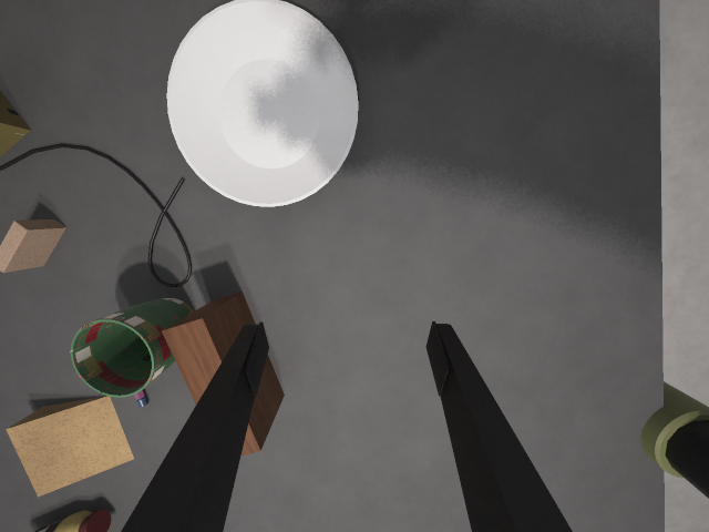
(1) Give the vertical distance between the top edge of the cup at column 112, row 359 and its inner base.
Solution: 7.8 cm
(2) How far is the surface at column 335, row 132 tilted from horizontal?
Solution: 32°
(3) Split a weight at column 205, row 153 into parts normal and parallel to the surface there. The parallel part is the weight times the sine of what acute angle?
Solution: 33°
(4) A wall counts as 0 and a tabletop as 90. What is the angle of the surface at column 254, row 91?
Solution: 90°
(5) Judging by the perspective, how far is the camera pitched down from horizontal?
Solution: 79°
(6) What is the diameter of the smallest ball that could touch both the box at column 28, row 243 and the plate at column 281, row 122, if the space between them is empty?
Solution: 17.0 cm
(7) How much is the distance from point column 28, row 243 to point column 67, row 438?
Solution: 23.9 cm
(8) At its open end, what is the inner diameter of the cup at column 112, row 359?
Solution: 7.1 cm
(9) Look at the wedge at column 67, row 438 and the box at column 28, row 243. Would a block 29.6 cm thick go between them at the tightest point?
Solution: no
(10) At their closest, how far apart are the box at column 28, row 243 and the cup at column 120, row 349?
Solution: 11.6 cm
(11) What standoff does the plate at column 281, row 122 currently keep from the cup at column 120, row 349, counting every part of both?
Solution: 13.2 cm
